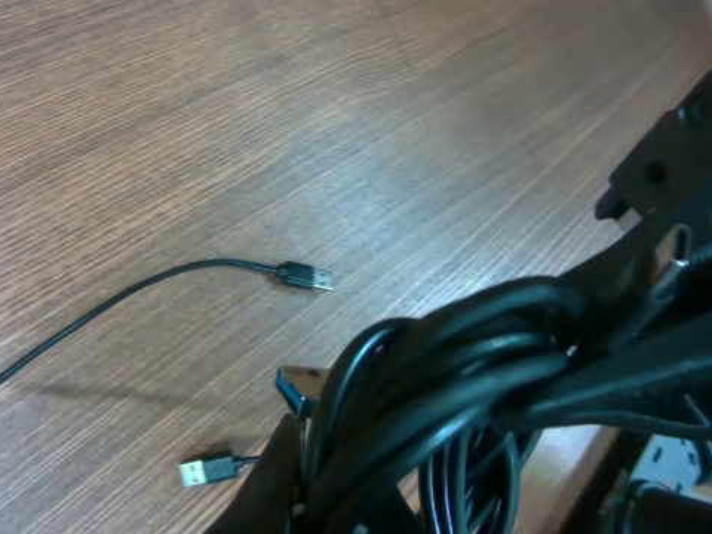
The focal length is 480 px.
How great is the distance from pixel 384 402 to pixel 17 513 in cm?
21.5

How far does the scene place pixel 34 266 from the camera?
21.7 centimetres

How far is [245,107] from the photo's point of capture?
0.924 ft

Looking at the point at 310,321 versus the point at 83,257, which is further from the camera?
the point at 310,321

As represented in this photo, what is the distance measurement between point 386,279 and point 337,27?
17.3 centimetres

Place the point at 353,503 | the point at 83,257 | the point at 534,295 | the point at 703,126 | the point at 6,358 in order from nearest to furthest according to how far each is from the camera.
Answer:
1. the point at 353,503
2. the point at 534,295
3. the point at 703,126
4. the point at 6,358
5. the point at 83,257

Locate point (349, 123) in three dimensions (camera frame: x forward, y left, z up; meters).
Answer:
(0.319, 0.005, 0.095)

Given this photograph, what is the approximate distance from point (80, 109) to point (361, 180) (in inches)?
6.59

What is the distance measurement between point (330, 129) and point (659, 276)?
24.9 cm

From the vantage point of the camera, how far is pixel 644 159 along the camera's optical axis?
145 millimetres

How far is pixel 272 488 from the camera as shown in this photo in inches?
2.50

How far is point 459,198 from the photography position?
36.2 cm

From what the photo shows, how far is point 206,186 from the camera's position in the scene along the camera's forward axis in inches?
10.41

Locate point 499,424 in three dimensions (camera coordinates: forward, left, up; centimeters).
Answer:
(9.1, -2.6, -2.9)

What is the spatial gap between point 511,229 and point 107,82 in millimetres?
297

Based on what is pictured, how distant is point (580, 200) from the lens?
17.24 inches

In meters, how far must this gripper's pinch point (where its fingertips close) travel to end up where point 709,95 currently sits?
0.12

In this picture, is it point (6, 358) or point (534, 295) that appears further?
point (6, 358)

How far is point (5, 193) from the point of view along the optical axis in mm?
214

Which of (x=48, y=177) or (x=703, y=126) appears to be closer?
(x=703, y=126)

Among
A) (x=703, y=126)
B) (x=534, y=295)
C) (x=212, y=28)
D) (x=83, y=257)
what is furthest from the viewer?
(x=212, y=28)

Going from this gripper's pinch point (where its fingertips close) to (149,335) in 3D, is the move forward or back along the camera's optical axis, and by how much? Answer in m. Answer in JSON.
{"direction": "forward", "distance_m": 0.145}

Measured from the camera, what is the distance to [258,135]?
0.932ft

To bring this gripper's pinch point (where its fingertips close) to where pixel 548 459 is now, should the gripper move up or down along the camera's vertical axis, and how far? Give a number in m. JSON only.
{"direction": "down", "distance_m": 0.116}

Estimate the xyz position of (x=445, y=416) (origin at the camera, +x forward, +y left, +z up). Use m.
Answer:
(0.079, -0.014, -0.024)

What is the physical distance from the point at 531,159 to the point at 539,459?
240mm

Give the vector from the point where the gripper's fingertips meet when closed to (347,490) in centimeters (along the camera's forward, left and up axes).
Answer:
(-2.8, -0.6, 0.3)
